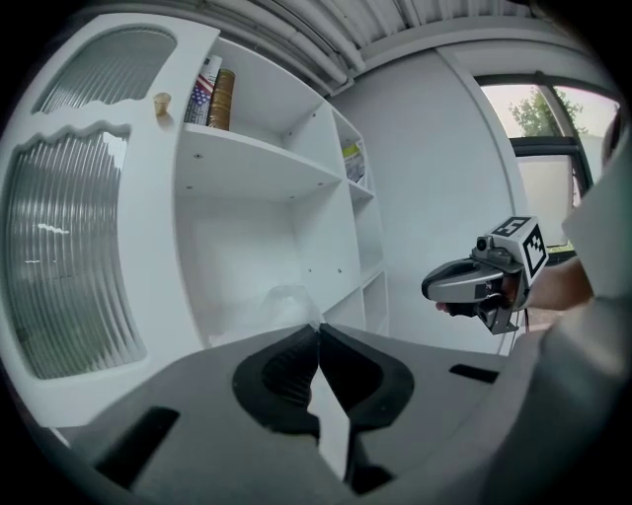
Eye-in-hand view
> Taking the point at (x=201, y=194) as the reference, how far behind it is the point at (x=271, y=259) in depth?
Just about 0.174 m.
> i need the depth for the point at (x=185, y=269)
The point at (x=185, y=269) sits about 0.291 m away.
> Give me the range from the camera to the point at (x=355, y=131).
Approximately 0.553 m.
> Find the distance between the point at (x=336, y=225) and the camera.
0.444 m or so.
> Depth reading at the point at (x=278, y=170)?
0.296 m or so.
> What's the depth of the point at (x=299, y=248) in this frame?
It's about 0.560 m away.
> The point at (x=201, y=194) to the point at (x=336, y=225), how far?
Best guess: 0.382 m.
